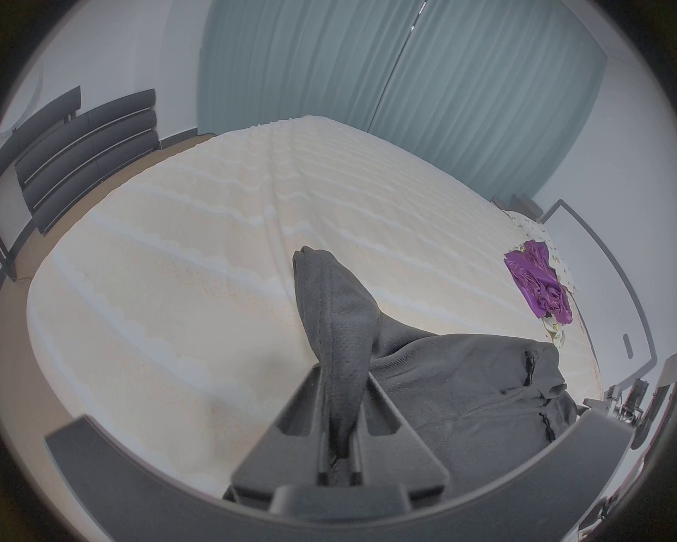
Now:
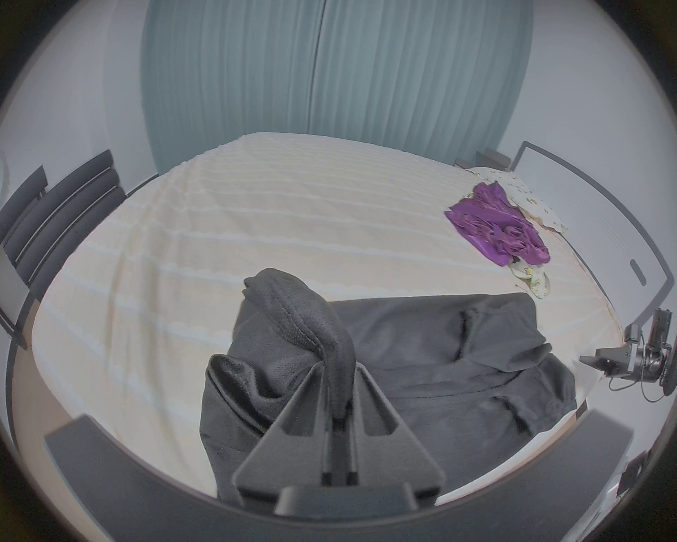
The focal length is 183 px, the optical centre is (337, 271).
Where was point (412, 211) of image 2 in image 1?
[486, 254]
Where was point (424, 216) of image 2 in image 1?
[493, 261]
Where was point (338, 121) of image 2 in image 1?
[398, 128]
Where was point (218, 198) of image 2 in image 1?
[330, 186]
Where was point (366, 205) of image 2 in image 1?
[458, 239]
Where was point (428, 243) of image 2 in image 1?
[501, 289]
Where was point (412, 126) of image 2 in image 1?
[465, 155]
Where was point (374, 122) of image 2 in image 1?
[431, 141]
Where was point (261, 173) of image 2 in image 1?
[358, 169]
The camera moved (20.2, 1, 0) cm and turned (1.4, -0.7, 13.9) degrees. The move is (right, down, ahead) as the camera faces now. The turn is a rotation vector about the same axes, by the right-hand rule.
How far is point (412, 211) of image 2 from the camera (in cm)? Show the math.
Match in image 1: (486, 254)
Lens distortion: too large to triangulate
Estimated depth ≈ 39.7 cm
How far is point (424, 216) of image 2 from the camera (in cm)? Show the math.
Match in image 1: (493, 261)
Lens distortion: too large to triangulate
Estimated depth ≈ 39.2 cm
